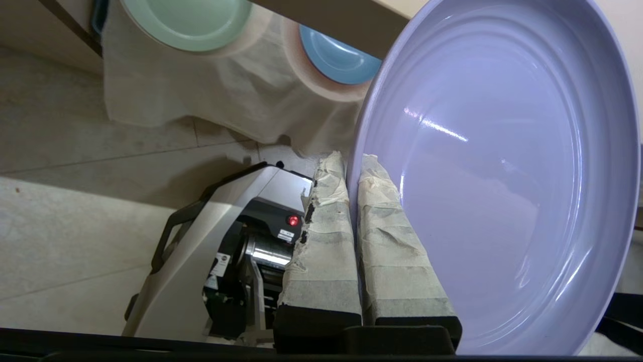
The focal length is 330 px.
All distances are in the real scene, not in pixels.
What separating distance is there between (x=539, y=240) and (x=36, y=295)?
1.128 metres

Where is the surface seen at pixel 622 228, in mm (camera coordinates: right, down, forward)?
(168, 24, 178)

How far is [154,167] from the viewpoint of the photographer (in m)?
0.940

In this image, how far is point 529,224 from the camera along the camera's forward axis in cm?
18.3

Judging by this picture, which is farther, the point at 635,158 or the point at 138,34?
the point at 138,34

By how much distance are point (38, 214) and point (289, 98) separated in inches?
29.28

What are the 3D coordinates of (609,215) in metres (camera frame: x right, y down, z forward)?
(0.166, 0.017, 0.183)

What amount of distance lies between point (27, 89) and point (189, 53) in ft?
1.954

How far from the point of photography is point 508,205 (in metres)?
0.179

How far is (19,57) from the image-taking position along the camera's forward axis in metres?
0.782

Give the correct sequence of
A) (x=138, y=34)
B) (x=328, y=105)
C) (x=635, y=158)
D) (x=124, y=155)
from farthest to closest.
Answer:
(x=124, y=155) > (x=328, y=105) > (x=138, y=34) > (x=635, y=158)

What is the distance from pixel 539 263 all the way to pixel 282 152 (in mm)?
956

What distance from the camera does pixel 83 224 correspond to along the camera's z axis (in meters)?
0.875

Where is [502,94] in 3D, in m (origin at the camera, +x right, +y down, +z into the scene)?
(0.096, -0.048, 0.169)

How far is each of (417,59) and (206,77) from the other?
1.607 feet

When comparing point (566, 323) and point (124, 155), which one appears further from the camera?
point (124, 155)

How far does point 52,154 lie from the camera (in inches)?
32.61

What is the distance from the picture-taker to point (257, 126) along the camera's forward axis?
0.689 meters

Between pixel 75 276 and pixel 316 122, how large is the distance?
0.791 m

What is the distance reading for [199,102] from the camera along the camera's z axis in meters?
0.613

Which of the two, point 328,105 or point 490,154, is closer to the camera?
point 490,154

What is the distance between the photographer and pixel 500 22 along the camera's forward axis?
158 millimetres

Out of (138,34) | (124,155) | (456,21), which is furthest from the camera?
(124,155)
